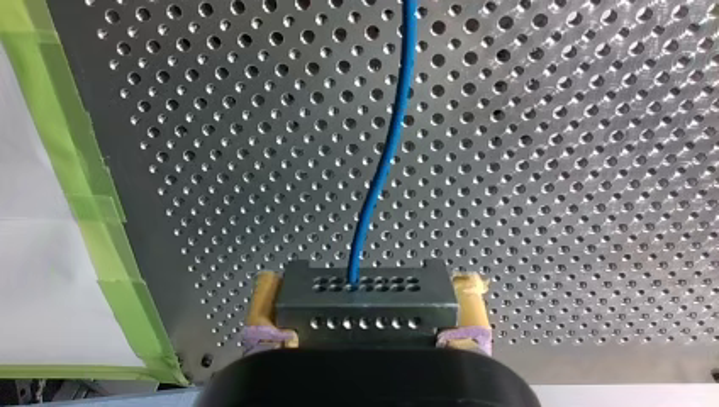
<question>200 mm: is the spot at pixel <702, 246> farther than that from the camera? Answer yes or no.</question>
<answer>yes</answer>
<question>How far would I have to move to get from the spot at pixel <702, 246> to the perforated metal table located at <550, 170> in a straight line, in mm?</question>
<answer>146</answer>
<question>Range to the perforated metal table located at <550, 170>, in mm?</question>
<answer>365</answer>
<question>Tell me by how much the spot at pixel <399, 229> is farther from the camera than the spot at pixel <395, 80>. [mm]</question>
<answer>72</answer>
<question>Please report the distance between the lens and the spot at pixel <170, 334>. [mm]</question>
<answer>498</answer>
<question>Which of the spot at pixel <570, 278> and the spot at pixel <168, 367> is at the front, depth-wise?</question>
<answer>spot at pixel <570, 278></answer>
